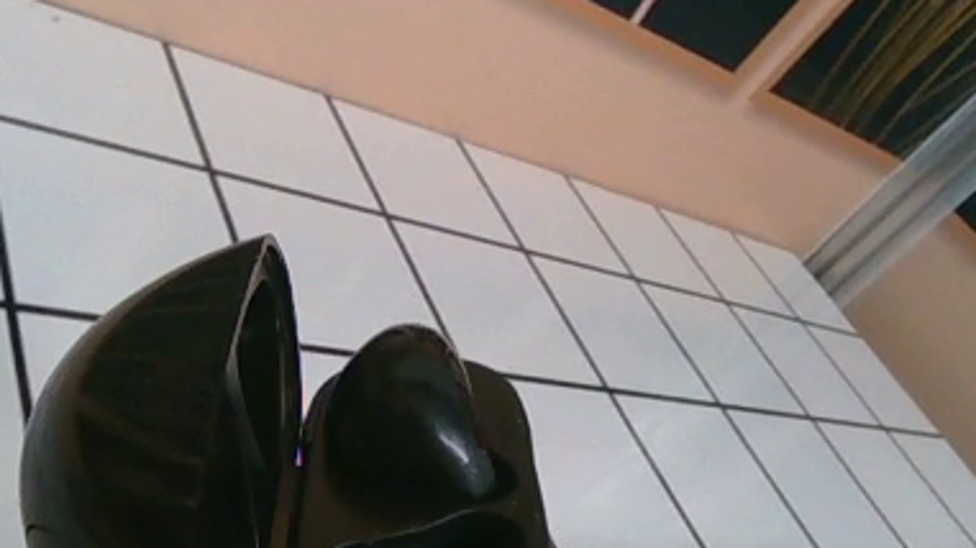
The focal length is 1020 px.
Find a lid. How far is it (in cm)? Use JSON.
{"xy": [157, 472], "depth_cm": 6.5}
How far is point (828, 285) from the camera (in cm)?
88.8
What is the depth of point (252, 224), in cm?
43.5
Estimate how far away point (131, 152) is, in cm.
42.2
